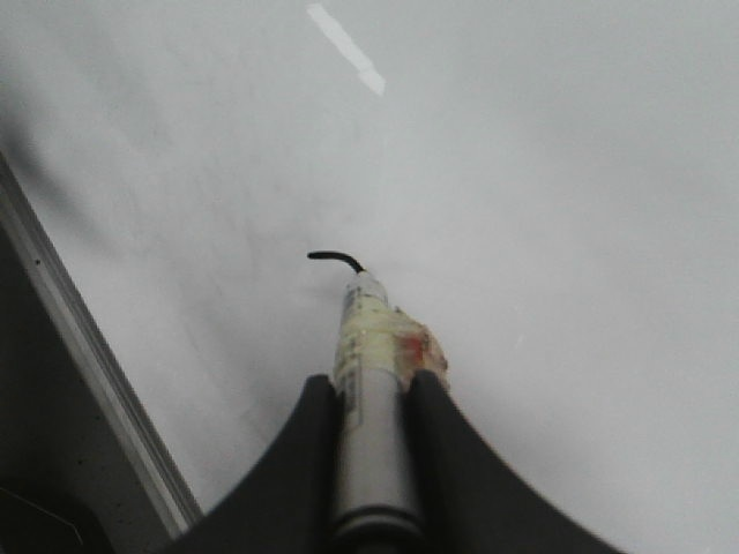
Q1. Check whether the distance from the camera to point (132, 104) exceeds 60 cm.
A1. No.

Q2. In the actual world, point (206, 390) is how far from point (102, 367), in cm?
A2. 5.8 cm.

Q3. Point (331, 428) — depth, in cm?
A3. 9.1 cm.

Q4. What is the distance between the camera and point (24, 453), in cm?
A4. 104.1 cm.

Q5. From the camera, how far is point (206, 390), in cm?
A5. 23.9 cm.

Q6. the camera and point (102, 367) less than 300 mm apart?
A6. Yes.

